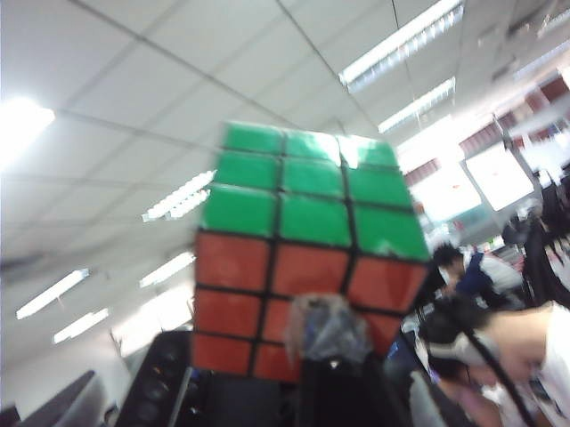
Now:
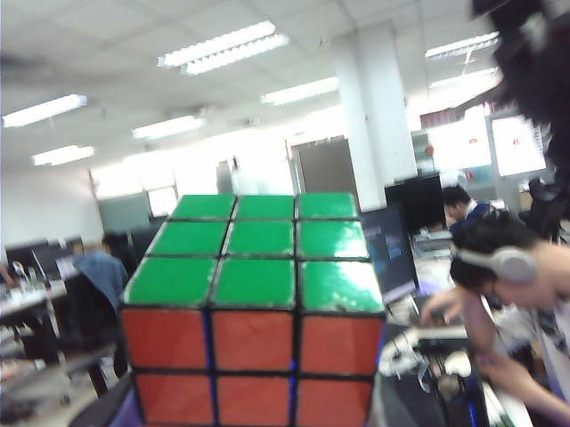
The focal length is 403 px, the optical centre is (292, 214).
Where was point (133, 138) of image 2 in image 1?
[141, 287]
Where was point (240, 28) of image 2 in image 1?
[206, 168]
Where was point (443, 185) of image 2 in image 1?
[433, 247]
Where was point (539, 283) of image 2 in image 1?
[505, 357]
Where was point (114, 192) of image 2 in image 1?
[138, 344]
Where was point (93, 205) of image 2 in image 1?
[118, 366]
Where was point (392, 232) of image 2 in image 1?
hidden
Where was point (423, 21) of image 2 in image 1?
[362, 109]
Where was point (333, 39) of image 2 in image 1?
hidden
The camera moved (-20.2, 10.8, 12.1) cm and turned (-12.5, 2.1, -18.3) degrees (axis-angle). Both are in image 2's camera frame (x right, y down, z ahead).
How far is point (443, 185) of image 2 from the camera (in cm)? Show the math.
Same point in image 1: (433, 247)
Lens distortion: small
With the camera's turn undone = (433, 247) rotated by (12.5, -2.1, 18.3) degrees = (413, 200)
Shift in x = 413 − 443 = -30 px
Pixels from centre = 413 − 292 = 121 px
Depth = (focal length × move right − pixels from centre × move ahead) / shift = (403 × (-20.2) − 121 × 12.1) / (-30) = (-8140.6 − 1464.1) / (-30) = -9604.7 / (-30) = 320.2 cm
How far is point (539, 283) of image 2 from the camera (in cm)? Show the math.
Same point in image 1: (505, 357)
Lens distortion: small
With the camera's turn undone = (505, 357) rotated by (12.5, -2.1, 18.3) degrees = (436, 315)
Shift in x = 436 − 539 = -103 px
Pixels from centre = 436 − 292 = 144 px
Depth = (focal length × move right − pixels from centre × move ahead) / shift = (403 × (-20.2) − 144 × 12.1) / (-103) = (-8140.6 − 1742.4) / (-103) = -9883 / (-103) = 96.0 cm
